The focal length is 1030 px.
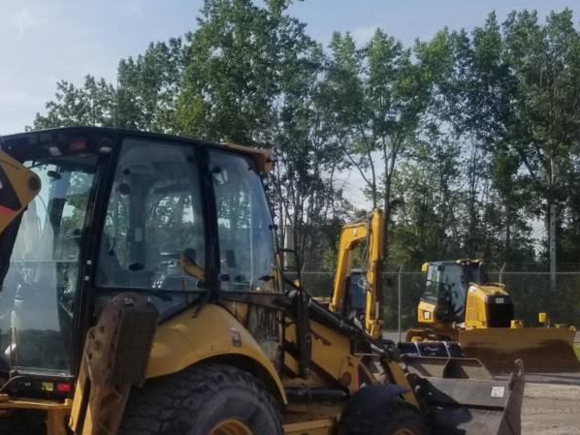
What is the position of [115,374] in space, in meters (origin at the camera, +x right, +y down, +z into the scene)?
(-0.88, 0.79, 5.12)

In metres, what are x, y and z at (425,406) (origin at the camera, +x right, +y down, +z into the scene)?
(1.14, 1.61, 8.85)

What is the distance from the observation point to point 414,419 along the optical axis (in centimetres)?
757

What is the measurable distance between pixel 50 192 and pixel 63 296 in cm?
68

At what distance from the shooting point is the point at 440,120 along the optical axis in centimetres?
4729

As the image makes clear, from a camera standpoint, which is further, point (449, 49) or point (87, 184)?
point (449, 49)

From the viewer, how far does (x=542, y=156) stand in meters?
46.1

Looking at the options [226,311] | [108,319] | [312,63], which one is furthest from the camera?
[312,63]

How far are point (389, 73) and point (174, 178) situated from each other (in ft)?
130

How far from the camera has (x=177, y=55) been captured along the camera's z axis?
45.1 m

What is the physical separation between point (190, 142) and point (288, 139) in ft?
111

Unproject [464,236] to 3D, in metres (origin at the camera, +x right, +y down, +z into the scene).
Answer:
(7.55, 0.88, 46.34)

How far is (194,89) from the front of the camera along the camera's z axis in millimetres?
36485

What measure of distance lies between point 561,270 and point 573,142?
5.73 meters

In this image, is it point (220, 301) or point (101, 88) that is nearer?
point (220, 301)

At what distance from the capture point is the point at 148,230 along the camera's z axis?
19.9ft

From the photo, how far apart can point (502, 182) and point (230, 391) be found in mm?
41456

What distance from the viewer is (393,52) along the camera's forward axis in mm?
45070

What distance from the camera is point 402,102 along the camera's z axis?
45285mm

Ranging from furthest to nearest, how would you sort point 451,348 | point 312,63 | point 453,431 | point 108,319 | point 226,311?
point 312,63, point 451,348, point 453,431, point 226,311, point 108,319

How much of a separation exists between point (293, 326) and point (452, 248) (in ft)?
129

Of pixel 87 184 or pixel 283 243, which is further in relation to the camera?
pixel 283 243

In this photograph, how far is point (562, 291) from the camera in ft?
121
